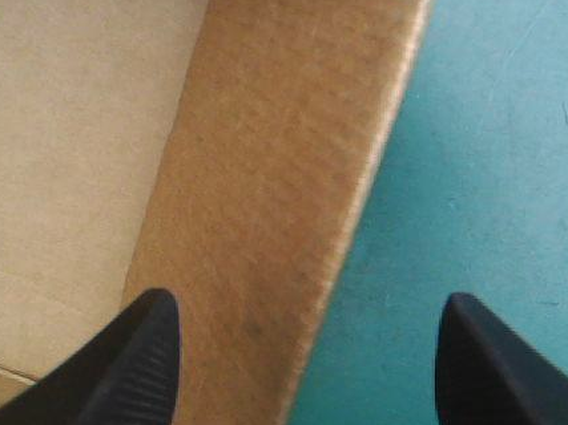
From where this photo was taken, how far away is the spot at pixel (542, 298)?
0.227 meters.
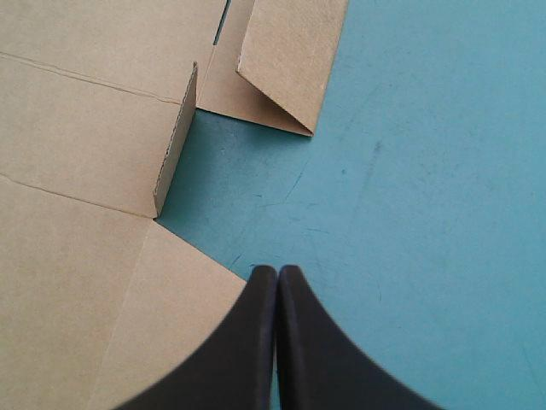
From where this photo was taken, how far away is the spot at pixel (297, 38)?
0.329 meters.
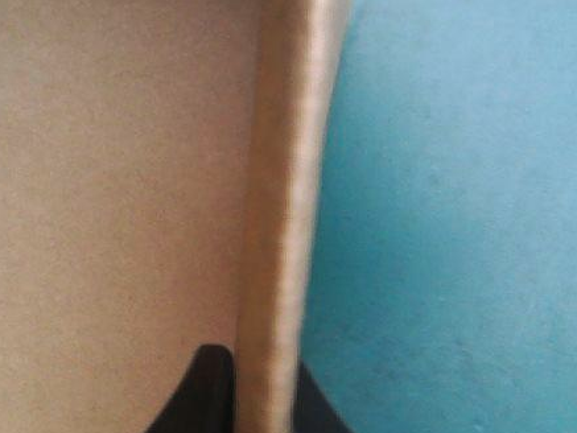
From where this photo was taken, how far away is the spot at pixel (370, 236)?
0.187 meters.
